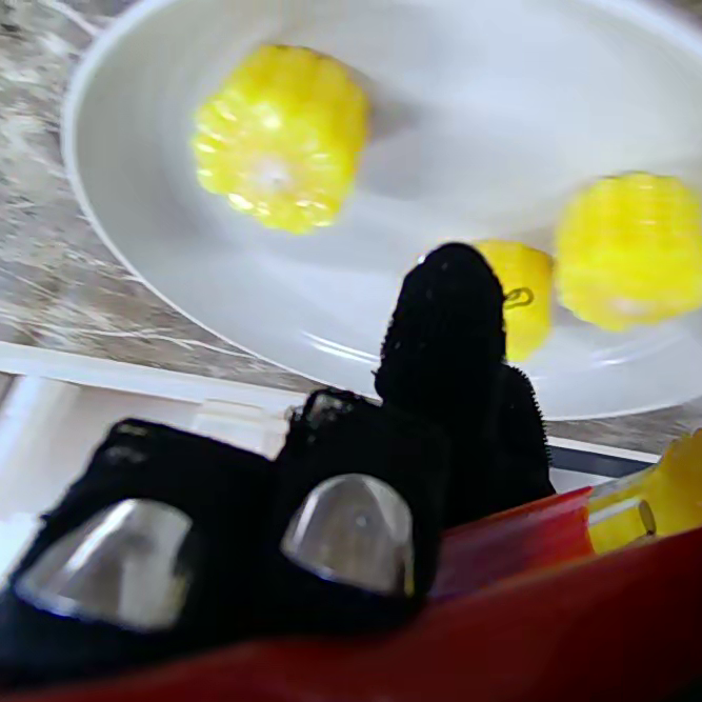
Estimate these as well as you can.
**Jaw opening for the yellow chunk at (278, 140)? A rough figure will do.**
0.04 m

